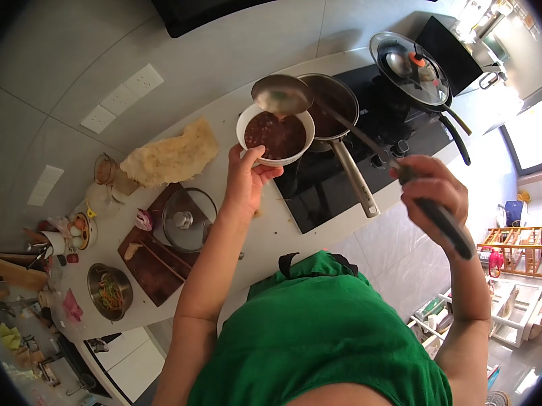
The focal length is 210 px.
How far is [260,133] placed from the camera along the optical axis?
386 millimetres

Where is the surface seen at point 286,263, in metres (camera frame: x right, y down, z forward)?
(0.032, 0.127, 0.423)

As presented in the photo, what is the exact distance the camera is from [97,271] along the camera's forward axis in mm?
544

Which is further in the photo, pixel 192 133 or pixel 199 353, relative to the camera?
pixel 192 133

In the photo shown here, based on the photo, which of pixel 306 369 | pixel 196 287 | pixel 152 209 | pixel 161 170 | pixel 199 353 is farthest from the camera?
pixel 152 209

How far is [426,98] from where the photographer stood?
0.487 metres

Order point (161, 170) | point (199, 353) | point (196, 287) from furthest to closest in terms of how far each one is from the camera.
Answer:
point (161, 170)
point (196, 287)
point (199, 353)

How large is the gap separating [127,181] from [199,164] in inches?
11.81

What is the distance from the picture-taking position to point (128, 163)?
1.649 feet

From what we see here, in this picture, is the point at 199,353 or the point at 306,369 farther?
the point at 199,353

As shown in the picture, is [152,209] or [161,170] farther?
[152,209]

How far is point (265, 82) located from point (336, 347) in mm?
353

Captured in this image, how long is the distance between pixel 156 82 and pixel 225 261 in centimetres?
48.5

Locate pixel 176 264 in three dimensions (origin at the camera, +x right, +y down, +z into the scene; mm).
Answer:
(-294, 193, 583)

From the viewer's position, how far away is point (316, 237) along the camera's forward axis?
581 millimetres

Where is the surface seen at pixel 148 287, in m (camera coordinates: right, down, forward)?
(-0.413, 0.284, 0.574)

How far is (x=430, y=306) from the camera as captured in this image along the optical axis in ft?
3.928

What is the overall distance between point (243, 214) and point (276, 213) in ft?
0.870

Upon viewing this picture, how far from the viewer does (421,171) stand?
17.1cm

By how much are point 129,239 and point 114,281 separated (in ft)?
0.609

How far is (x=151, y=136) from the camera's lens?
0.624m

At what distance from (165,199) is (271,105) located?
0.463 m

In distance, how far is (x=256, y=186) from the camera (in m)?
0.384
